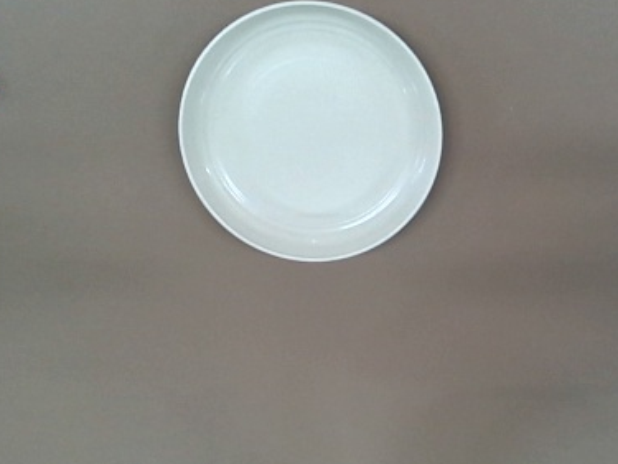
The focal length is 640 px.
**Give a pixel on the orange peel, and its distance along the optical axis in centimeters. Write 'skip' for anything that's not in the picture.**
skip

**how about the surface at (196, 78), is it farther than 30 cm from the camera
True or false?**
True.

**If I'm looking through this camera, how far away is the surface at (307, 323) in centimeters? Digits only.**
56.7

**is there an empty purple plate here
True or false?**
False.

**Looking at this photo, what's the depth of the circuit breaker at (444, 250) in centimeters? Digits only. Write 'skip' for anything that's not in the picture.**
skip

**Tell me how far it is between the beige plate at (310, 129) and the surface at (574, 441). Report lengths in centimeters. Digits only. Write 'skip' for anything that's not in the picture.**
38.7

